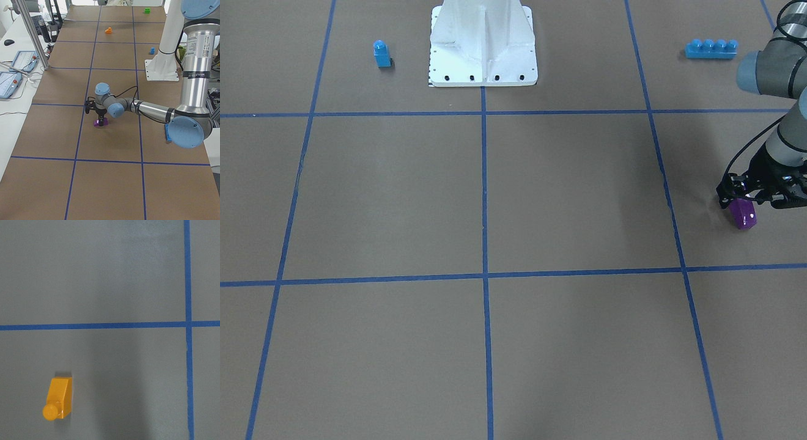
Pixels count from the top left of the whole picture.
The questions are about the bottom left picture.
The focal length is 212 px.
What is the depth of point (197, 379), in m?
0.37
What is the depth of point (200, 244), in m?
0.37
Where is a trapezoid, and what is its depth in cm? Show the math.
Pixel: (59, 398)
Endpoints: (57, 418), (58, 376)
Span in pixels = sqrt((58 - 57)^2 + (418 - 376)^2) = 42 px
Physical span ≈ 7.2 cm
Depth = focal length * physical span / span in pixels = 212 * 7.2 / 42 = 36.3 cm
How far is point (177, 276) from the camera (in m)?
0.38
